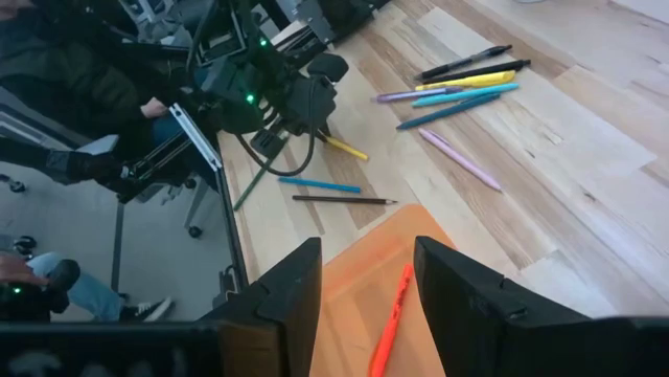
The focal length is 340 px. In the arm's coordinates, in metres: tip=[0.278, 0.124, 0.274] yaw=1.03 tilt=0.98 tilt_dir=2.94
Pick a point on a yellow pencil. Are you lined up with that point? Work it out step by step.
Yellow pencil: pixel (493, 79)
Where the gripper would land if it went straight down: (480, 346)
Gap right in the picture ≈ 0.088 m
Gap up in the picture ≈ 0.330 m
Picture right, in the arm's axes = (cos(yaw), sin(yaw)) = (cos(1.03), sin(1.03)) = (0.515, 0.857)
Picture up, in the arm's axes = (-sin(yaw), cos(yaw)) = (-0.857, 0.515)
Move = gap right × picture right + gap up × picture up = 0.088 × (0.515, 0.857) + 0.330 × (-0.857, 0.515) = (-0.237, 0.245) m
Goal = tip + move = (0.278, 0.124) + (-0.237, 0.245) = (0.041, 0.369) m
Distance to move = √((-0.237)² + 0.245²) = 0.341 m
Lined up (within 0.02 m)? 0.341 ≥ 0.02, so no
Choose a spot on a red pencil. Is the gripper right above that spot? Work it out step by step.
Red pencil: pixel (382, 354)
Where the gripper would land if it went straight down: (480, 346)
Gap right in the picture ≈ -0.099 m
Gap up in the picture ≈ -0.004 m
Picture right, in the arm's axes = (cos(yaw), sin(yaw)) = (cos(1.03), sin(1.03)) = (0.515, 0.857)
Picture up, in the arm's axes = (-sin(yaw), cos(yaw)) = (-0.857, 0.515)
Move = gap right × picture right + gap up × picture up = -0.099 × (0.515, 0.857) + (-0.004) × (-0.857, 0.515) = (-0.048, -0.087) m
Goal = tip + move = (0.278, 0.124) + (-0.048, -0.087) = (0.230, 0.037) m
Distance to move = √((-0.048)² + (-0.087)²) = 0.099 m
Lined up (within 0.02 m)? 0.099 ≥ 0.02, so no
